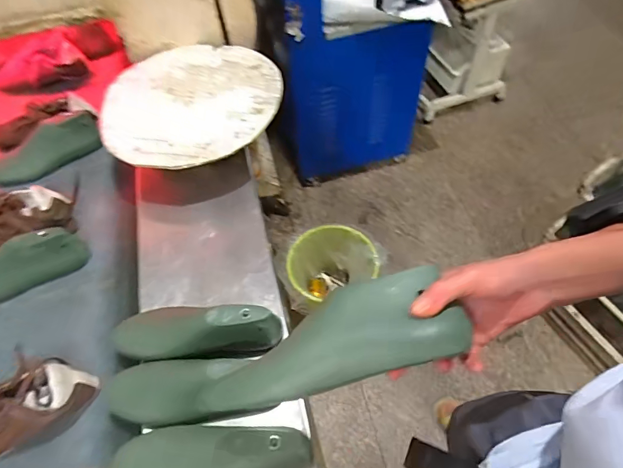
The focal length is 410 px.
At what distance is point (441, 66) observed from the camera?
1.69 metres

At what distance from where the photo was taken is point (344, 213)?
5.347 feet

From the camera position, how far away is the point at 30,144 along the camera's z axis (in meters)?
0.86

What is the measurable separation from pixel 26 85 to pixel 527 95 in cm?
194.3

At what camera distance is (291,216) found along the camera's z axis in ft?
5.27

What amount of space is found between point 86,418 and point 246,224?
0.42m

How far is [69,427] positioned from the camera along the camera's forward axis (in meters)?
0.59

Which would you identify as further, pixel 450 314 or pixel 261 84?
pixel 261 84

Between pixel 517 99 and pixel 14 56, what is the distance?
1893 millimetres

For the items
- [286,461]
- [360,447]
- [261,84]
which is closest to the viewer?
[286,461]

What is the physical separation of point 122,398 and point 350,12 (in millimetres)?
1122

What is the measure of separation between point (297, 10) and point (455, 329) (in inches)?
41.10

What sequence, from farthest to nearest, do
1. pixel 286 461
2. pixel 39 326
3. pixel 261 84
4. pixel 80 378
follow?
1. pixel 261 84
2. pixel 39 326
3. pixel 80 378
4. pixel 286 461

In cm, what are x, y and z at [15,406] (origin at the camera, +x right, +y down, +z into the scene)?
(-43.3, 25.3, 56.3)

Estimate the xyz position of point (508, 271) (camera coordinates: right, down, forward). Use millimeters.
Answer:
(169, 33, 357)

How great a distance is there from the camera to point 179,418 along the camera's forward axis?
0.54 meters

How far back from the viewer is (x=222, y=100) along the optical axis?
0.82 metres

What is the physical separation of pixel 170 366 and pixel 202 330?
0.07 metres

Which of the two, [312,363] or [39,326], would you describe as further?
[39,326]

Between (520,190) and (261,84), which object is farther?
(520,190)

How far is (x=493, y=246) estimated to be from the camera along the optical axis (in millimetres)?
1501

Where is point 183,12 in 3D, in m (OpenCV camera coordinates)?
(-0.274, -0.466, 0.886)

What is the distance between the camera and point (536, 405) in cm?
40.5
